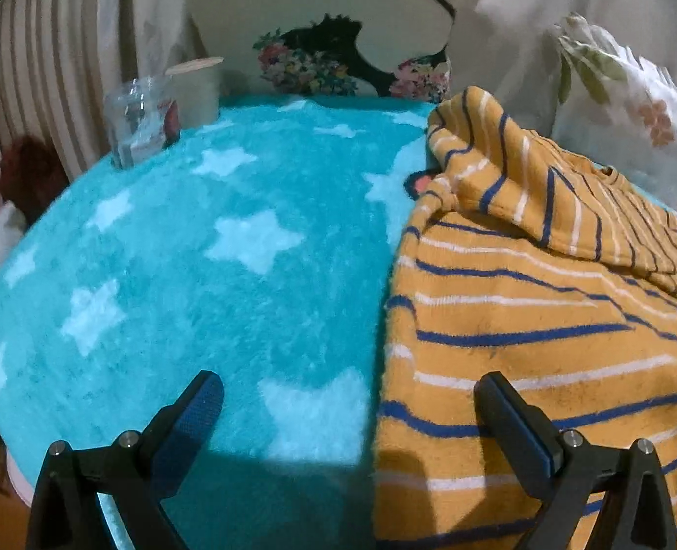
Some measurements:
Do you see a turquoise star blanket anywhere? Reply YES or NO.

YES

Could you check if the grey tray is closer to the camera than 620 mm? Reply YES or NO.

I don't see a grey tray.

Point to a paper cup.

(196,88)

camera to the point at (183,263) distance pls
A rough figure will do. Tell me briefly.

About 156 mm from the camera.

